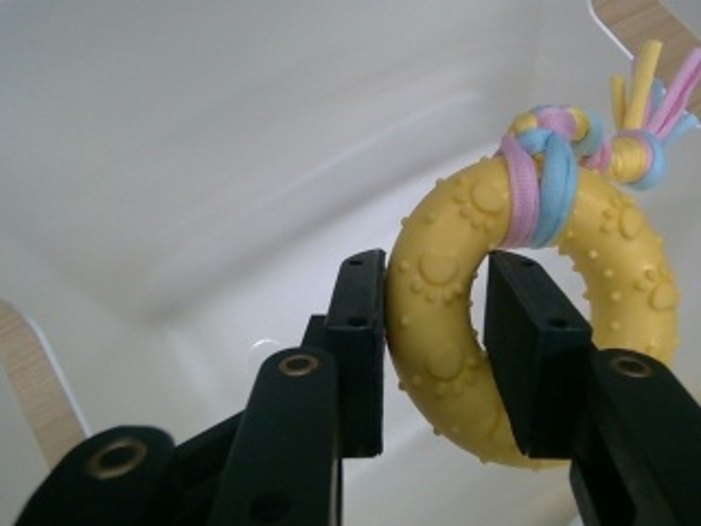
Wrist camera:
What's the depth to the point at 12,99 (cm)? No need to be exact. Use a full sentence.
The point at 12,99 has a depth from the camera of 15 centimeters.
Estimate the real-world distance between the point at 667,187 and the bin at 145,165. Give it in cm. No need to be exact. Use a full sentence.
Going straight from the point at 667,187 to the bin at 145,165 covers 23 centimeters.
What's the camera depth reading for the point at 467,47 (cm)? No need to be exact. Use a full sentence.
The distance between the lens and the point at 467,47 is 25 centimeters.
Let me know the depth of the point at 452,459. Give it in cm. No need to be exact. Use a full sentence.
In camera coordinates, the point at 452,459 has a depth of 23 centimeters.
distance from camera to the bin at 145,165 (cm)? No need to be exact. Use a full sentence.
In this image, the depth of the bin at 145,165 is roughly 20 centimeters.
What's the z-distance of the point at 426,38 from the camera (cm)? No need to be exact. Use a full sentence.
The point at 426,38 lies at roughly 23 centimeters from the camera.
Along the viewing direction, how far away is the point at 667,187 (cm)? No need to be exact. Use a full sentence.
The depth of the point at 667,187 is 21 centimeters.
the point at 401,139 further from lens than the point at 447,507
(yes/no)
Yes.
